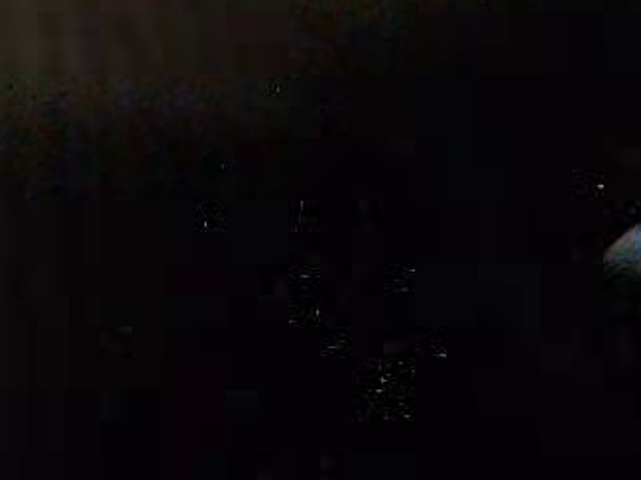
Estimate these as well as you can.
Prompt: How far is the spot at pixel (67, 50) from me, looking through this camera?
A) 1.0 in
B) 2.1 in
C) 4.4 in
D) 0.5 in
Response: B

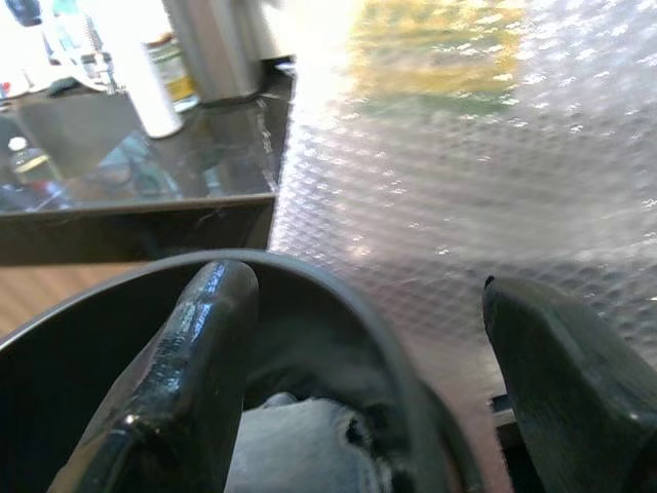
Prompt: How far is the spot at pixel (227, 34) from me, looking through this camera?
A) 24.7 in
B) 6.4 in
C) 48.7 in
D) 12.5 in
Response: A

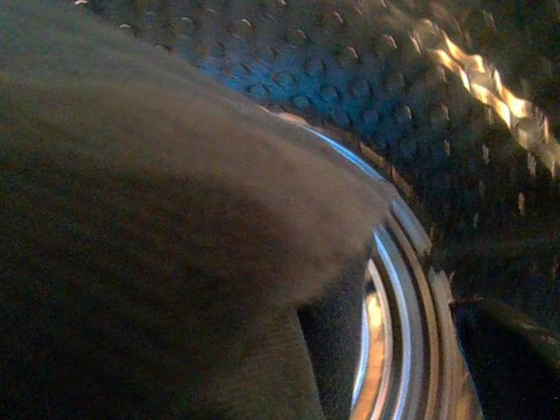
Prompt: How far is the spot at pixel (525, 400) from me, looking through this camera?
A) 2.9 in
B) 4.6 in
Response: A

